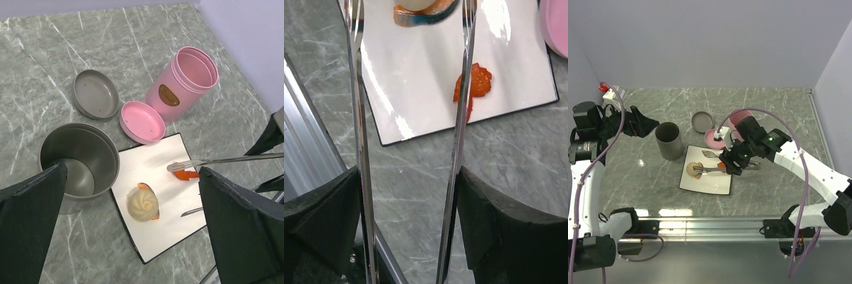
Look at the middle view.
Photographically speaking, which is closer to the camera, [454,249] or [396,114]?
[396,114]

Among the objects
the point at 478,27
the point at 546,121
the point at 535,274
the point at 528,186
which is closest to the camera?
the point at 535,274

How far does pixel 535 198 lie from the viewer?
317 mm

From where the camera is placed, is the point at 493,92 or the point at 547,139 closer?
the point at 493,92

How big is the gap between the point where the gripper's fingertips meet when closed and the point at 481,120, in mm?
163

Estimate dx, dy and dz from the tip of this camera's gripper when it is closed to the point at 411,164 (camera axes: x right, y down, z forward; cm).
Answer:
(-1.0, 1.3, 17.6)

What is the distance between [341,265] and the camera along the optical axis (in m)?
0.102

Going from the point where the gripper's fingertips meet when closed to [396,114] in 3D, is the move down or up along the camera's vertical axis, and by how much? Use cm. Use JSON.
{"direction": "up", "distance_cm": 5.2}

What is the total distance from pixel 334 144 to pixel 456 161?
176mm

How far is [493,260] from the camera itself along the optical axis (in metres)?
0.073

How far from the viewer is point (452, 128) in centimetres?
29.4

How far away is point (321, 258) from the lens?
0.268 feet

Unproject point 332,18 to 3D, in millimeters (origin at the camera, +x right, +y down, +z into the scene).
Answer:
(-120, -159, 290)

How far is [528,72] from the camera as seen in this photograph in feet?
0.870

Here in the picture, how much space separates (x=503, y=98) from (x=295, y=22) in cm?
28.5

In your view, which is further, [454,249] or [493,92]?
[454,249]

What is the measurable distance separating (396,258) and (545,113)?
0.990 feet

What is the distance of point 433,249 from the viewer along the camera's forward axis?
35.5 centimetres

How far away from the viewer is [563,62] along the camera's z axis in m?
0.275

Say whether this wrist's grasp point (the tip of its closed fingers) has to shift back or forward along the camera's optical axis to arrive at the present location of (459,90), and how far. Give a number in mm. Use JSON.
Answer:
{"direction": "forward", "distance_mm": 130}

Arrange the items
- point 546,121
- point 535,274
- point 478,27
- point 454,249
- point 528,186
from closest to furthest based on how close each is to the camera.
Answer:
point 535,274, point 478,27, point 546,121, point 528,186, point 454,249

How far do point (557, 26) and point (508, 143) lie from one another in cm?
14.1

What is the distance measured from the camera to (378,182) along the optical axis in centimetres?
33.8

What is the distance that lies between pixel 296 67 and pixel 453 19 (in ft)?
0.711

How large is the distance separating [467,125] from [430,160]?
0.070 m

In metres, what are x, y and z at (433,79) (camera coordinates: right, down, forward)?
(0.009, -0.076, 0.283)

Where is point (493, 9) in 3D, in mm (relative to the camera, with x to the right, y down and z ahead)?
(75, -146, 257)
